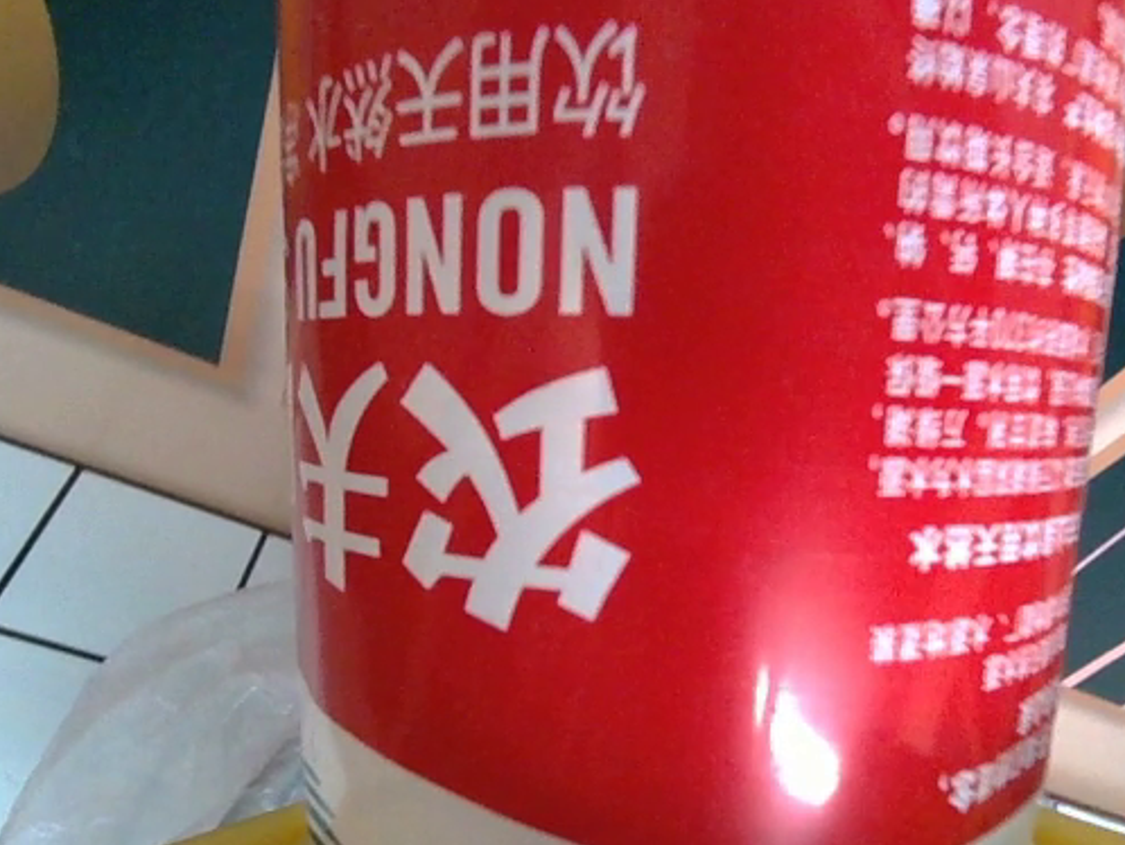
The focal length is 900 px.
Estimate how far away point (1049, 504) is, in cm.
6.3
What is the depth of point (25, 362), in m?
0.42
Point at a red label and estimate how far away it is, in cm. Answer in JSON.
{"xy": [712, 396], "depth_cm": 5.2}
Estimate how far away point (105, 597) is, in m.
0.45
